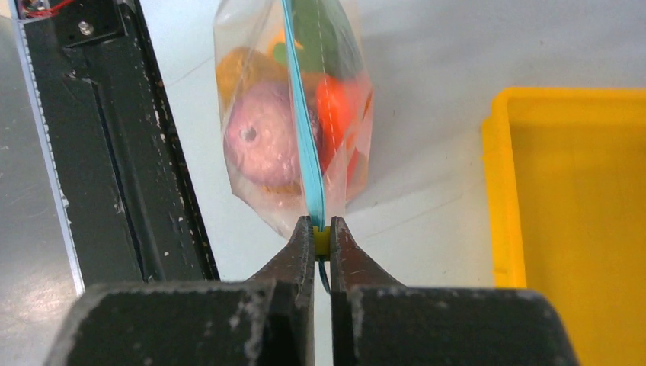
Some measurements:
Prompt: How far is the surface at (533, 73) from where the picture was taken in centimetres? Leave out the unit.
Response: 40

Prompt: What is the direct line distance between the surface at (533, 73) and the surface at (152, 107) in centimetres? Leave out the unit.
Response: 46

Prompt: Please report the distance between the lens and the surface at (253, 248). (Unit: centimetres) Leave out the unit.
Response: 35

Prompt: Estimate the camera's range to the surface at (152, 107). (Unit: centimetres) Leave out the unit.
Response: 37

Prompt: Looking at this photo, what's the depth of the surface at (570, 327) in centimetres? Leave out the unit.
Response: 35

